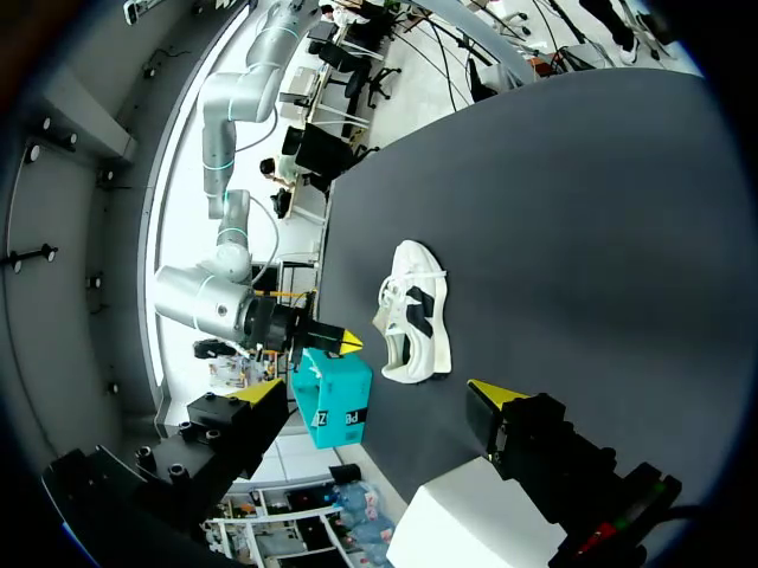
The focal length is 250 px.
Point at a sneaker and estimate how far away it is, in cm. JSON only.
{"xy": [409, 322], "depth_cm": 43.4}
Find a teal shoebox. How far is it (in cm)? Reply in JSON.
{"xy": [329, 383], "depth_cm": 63.4}
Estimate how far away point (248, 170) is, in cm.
277.8
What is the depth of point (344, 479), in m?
2.21
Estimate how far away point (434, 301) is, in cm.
46.1
